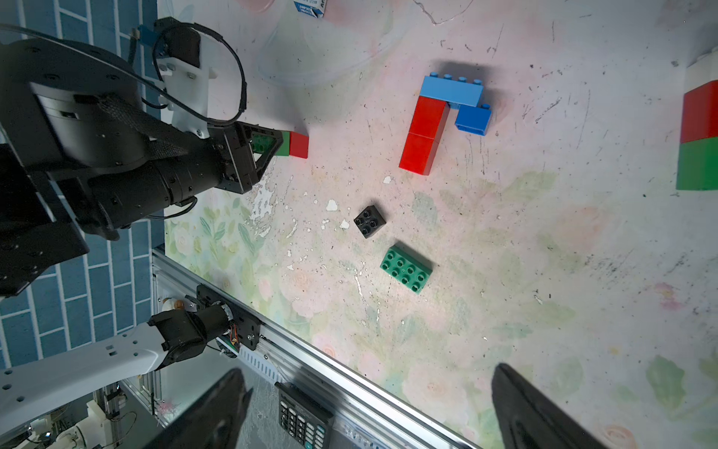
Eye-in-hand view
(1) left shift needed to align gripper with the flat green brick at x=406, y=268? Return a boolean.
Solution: false
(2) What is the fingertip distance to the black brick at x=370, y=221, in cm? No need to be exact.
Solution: about 26cm
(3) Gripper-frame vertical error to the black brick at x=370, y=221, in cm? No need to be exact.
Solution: 6cm down
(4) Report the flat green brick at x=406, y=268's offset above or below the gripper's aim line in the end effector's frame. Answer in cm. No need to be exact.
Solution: 11cm down
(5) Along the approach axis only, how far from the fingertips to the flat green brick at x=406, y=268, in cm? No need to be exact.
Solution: about 22cm
